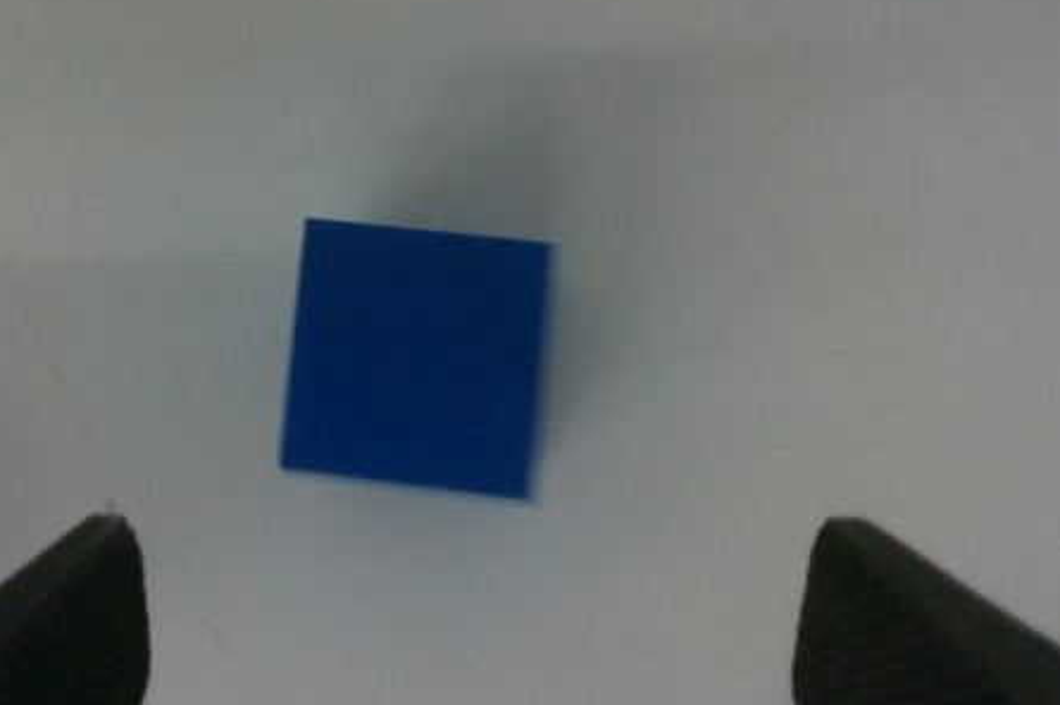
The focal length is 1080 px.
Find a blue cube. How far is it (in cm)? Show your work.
Location: (422, 301)
Edges: (405, 481), (431, 232)
Size in pixels = sqrt((431 - 405)**2 + (481 - 232)**2) = 250 px
Physical size ~ 4.9 cm
Distance from the camera = focal length * physical size / size in pixels = 1080 * 4.9 / 250 = 21.2 cm
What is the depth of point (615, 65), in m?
0.260
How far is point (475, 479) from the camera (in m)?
0.208
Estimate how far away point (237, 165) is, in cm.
26.7
